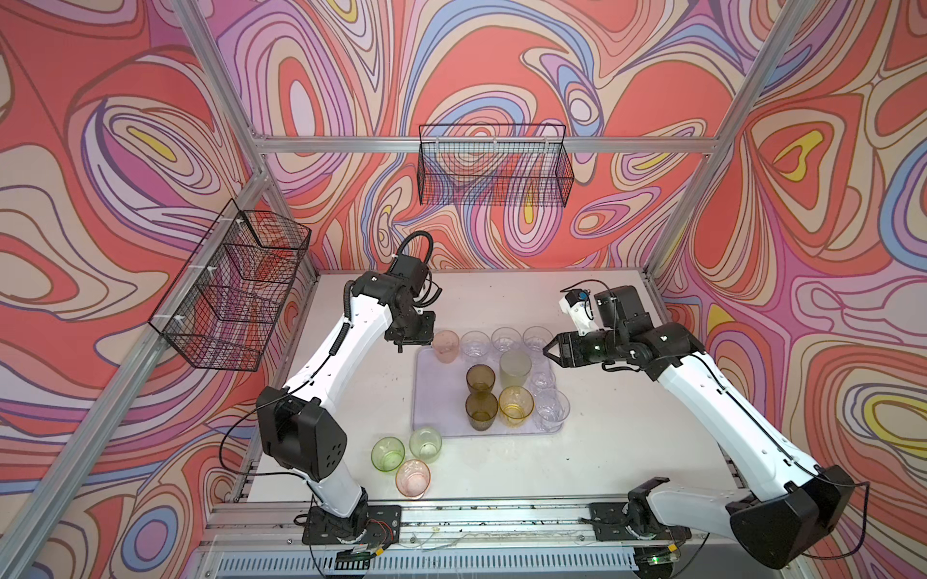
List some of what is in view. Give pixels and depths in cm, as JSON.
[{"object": "clear glass", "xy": [534, 338], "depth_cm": 98.6}, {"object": "clear glass", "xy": [552, 407], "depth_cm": 91.5}, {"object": "clear glass", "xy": [505, 338], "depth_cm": 99.9}, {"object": "small clear glass", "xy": [542, 379], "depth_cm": 93.1}, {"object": "yellow glass", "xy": [516, 404], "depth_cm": 90.6}, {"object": "green glass", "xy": [388, 453], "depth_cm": 83.8}]
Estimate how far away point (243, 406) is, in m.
0.886
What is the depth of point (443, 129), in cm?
91.1
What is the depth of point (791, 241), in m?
0.721
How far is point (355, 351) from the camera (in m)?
0.509
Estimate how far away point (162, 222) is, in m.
0.657
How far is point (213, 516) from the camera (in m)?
0.768
